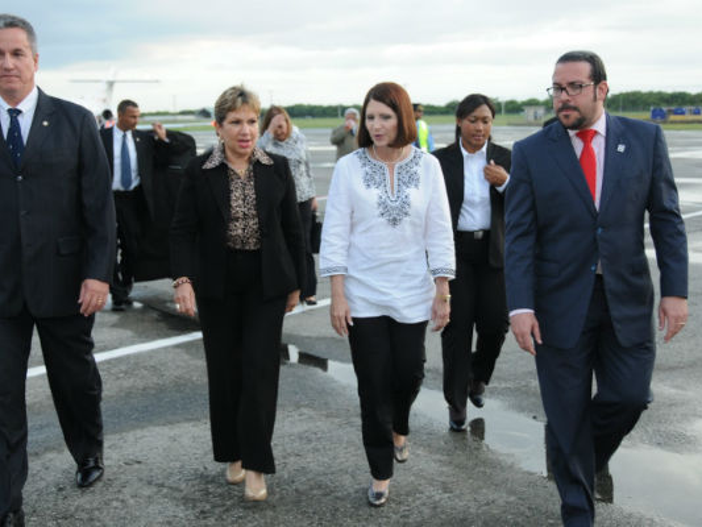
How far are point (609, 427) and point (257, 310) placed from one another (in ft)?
5.73

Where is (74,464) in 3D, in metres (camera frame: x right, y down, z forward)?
(-1.54, 1.12, 4.45)

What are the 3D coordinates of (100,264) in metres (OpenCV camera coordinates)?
(-1.23, 0.00, 3.93)

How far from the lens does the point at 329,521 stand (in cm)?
375

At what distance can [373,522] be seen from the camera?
12.3ft

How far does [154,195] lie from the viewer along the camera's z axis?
315 inches

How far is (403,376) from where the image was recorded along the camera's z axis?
13.4ft

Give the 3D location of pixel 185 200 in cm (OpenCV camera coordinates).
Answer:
(-83, -31, 400)

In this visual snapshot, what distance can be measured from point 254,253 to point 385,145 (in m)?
0.84

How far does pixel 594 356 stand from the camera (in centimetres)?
361

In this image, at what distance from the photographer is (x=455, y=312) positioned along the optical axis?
498 cm

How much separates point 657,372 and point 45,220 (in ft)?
14.5

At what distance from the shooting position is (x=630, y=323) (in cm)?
344

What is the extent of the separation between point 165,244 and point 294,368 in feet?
8.45

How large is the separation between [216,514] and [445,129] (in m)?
68.1

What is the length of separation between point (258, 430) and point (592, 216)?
1918mm

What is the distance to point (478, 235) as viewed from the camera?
16.1ft

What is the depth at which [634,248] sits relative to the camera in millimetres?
3459
